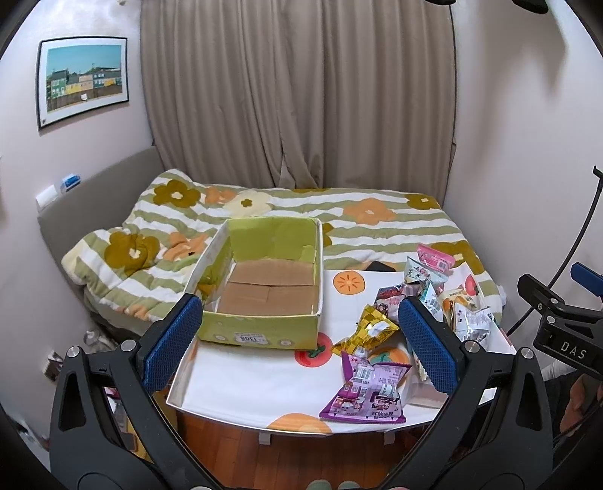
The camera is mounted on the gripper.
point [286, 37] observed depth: 106.4 cm
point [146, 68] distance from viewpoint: 115.2 cm
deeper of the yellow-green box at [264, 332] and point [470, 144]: point [470, 144]
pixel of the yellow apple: not in the image
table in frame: yes
